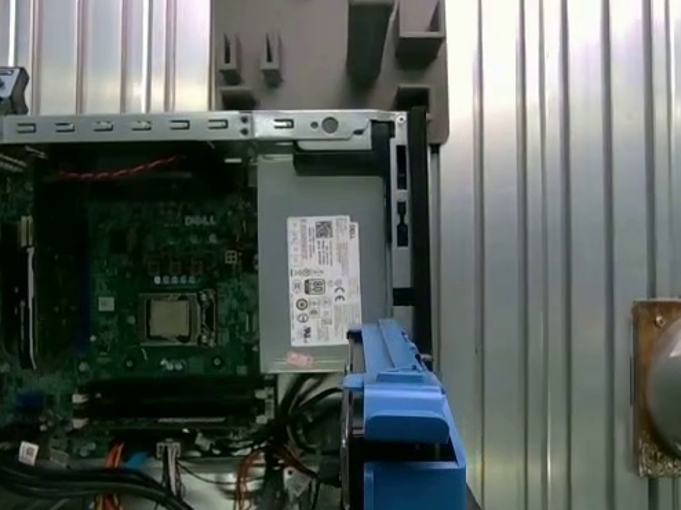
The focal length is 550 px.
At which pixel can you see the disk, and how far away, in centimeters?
(400,462), 10.9 centimeters

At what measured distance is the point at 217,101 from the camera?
1.601 ft

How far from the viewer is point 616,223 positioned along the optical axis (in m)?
0.485

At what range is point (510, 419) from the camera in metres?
0.478

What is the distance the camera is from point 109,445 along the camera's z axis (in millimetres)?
438

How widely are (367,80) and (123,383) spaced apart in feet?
1.099

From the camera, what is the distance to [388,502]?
0.108 metres

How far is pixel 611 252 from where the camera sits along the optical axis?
0.484 metres

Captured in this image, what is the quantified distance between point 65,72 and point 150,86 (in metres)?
0.077

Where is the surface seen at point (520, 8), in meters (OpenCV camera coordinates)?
(0.165, -0.226, 0.497)

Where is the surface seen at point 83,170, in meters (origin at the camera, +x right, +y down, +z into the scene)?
(-0.156, -0.051, 0.336)

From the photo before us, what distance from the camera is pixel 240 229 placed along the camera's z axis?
0.469m

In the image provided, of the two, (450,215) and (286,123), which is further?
(450,215)

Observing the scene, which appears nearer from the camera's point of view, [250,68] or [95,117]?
[95,117]

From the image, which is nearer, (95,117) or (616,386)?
(95,117)

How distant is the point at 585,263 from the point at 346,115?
28.7 centimetres

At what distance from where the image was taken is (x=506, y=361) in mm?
480

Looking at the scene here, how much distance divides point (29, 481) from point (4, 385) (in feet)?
0.355
